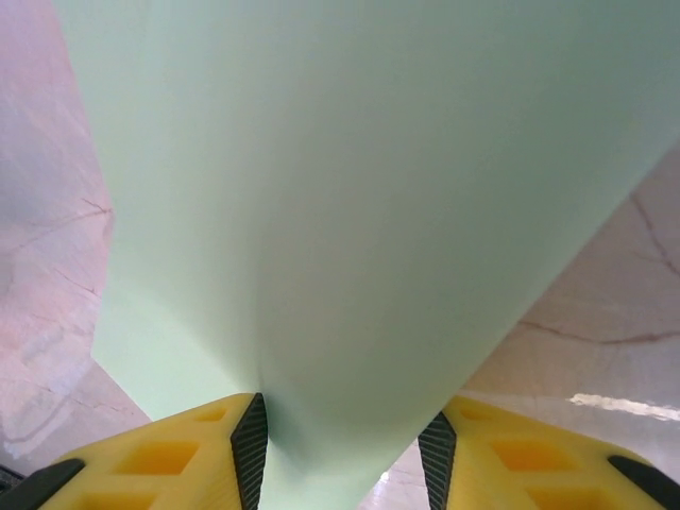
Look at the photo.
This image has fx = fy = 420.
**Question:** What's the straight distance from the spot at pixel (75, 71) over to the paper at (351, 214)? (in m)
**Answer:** about 0.069 m

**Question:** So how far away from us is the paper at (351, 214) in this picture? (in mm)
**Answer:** about 76 mm

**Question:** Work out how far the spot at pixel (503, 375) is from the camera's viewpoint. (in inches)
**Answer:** about 3.4 in

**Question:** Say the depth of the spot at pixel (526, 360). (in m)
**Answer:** about 0.083 m

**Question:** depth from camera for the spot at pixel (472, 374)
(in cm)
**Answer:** about 9.0 cm

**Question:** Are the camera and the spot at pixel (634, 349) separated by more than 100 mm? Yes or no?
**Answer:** no

